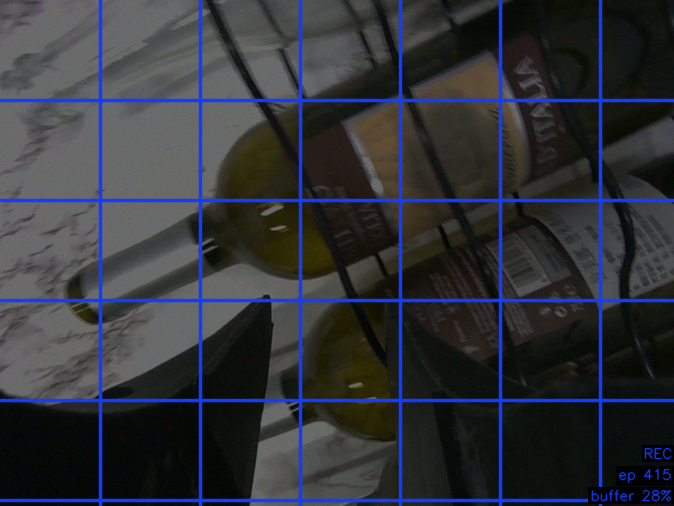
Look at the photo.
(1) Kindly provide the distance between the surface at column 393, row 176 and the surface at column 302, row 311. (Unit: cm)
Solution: 13.4 centimeters
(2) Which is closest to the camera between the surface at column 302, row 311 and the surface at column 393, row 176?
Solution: the surface at column 393, row 176
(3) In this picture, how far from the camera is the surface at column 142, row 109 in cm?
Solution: 24.3 centimeters
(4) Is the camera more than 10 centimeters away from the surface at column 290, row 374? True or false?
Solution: true
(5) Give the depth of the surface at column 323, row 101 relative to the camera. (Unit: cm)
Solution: 16.8 centimeters
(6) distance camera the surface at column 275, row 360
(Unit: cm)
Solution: 27.7 centimeters
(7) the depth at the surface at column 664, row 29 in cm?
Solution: 14.9 centimeters
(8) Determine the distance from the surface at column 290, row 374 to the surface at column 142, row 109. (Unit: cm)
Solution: 16.6 centimeters
